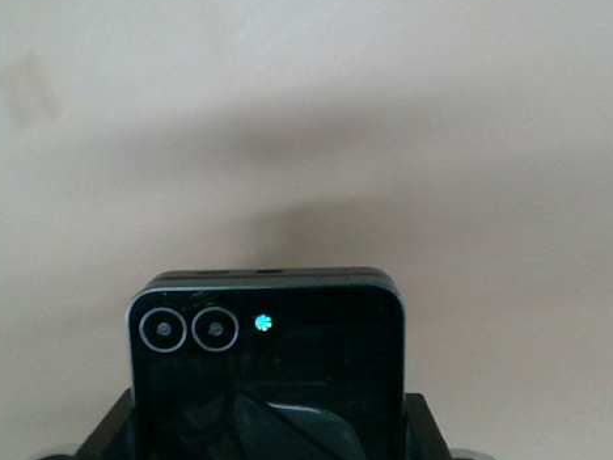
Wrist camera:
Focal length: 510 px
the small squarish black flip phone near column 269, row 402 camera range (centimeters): 14
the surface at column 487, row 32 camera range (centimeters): 25
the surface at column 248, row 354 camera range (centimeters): 14
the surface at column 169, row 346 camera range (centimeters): 14
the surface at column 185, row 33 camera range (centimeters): 24
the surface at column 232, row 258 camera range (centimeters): 28
